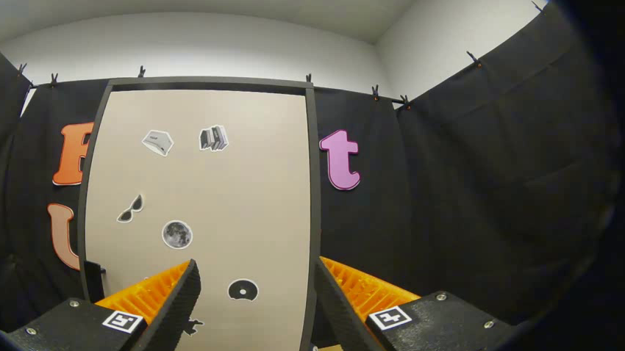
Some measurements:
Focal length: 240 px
Question: In this picture, how far from the camera is the spot at pixel (x=293, y=148) (millimetres)? Return JSON.
Answer: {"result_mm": 362}

Question: In this picture, how far from the camera is the shoe cabinet at pixel (x=201, y=181) (millimetres)? Return JSON.
Answer: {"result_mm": 315}

Question: In this picture, how far from the camera is the small dark handle at pixel (x=93, y=281) (millimetres)? Return JSON.
Answer: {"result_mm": 221}

Question: In this picture, how far from the camera is the spot at pixel (x=418, y=241) (millimetres)? Return JSON.
Answer: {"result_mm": 1010}

Question: In this picture, how far from the camera is the spot at pixel (x=389, y=294) (millimetres)? Return JSON.
Answer: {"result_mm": 95}

